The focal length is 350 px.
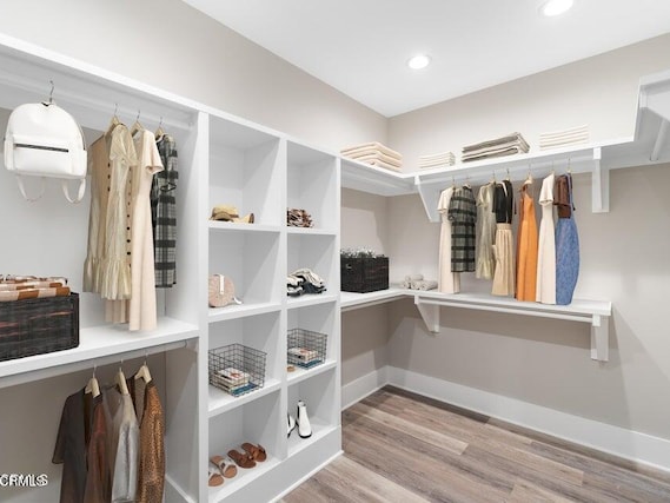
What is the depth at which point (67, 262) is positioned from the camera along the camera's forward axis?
55.3 inches

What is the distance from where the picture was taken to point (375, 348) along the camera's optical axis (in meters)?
3.19

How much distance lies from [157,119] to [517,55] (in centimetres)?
227

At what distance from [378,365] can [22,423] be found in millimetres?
2554

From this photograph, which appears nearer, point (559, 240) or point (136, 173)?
point (136, 173)

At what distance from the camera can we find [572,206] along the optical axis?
2.21 m

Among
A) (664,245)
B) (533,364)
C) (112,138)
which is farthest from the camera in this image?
(533,364)

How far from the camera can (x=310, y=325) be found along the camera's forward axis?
7.30ft

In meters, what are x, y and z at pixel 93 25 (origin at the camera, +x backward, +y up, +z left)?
(-1.46, 0.99, 1.05)

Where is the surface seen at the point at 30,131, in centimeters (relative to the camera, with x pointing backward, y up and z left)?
(-102, 37, 94)

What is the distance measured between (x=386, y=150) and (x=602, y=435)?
2399 mm

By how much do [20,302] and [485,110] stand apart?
3068mm

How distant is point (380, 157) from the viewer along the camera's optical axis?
2572 mm

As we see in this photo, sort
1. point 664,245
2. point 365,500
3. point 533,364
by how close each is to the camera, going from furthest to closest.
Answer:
point 533,364
point 664,245
point 365,500

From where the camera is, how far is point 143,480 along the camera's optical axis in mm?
1322

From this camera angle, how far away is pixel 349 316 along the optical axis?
115 inches

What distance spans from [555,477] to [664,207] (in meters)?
1.70

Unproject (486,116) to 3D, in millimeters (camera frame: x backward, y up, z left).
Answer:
(-2789, 1069, -1192)

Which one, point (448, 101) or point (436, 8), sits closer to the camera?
point (436, 8)

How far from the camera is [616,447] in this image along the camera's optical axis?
229 cm

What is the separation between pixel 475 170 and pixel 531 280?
32.8 inches

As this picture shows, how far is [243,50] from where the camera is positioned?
81.0 inches

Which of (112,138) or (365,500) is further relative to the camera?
(365,500)
